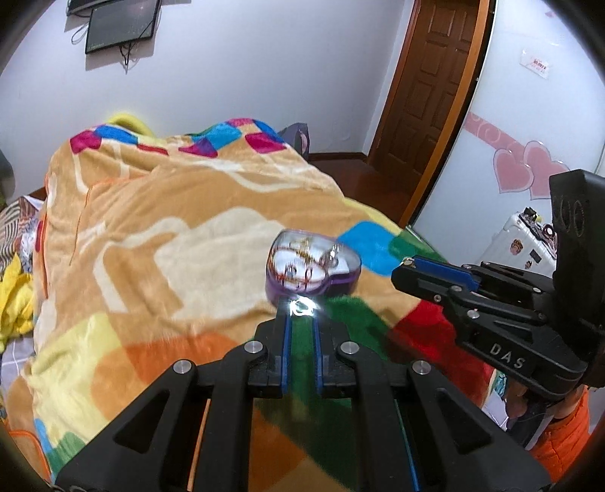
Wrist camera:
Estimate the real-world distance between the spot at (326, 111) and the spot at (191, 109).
1032 mm
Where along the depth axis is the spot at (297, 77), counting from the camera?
1303 mm
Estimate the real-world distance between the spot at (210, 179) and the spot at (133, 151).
295 mm
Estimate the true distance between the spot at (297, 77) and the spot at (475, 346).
1712 mm
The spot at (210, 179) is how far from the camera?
333 mm
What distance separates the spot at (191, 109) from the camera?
1103 mm
